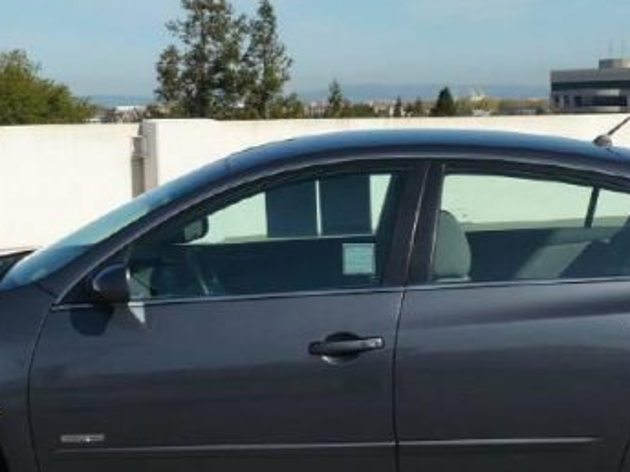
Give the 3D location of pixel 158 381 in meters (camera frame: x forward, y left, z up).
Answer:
(4.74, 0.53, -0.49)

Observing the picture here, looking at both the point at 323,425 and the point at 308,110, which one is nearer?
the point at 323,425

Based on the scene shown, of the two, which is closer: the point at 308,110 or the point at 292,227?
the point at 292,227

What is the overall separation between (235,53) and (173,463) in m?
49.3

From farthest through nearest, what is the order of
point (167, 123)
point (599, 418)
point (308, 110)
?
1. point (308, 110)
2. point (167, 123)
3. point (599, 418)

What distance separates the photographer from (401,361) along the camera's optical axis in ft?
15.5

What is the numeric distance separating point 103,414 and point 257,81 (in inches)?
1939

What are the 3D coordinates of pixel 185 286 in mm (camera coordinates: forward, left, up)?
(4891, 450, -176)

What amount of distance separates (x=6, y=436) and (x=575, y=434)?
195cm

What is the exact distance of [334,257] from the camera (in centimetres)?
493

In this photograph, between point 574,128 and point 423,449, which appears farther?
point 574,128

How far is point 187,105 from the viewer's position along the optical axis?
2089 inches

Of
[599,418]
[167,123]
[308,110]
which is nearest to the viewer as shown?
[599,418]

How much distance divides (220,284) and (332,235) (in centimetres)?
45

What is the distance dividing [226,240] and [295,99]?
50.3 m

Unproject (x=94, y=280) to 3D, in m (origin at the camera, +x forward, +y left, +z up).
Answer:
(4.79, 0.75, -0.15)

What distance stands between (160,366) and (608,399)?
1527 millimetres

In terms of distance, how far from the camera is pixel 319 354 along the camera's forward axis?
186 inches

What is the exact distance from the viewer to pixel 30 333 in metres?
4.79

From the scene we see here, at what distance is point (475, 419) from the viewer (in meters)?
4.73

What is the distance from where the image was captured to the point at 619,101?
187 ft

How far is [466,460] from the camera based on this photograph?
4.75 metres

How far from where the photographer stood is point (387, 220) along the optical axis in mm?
4927
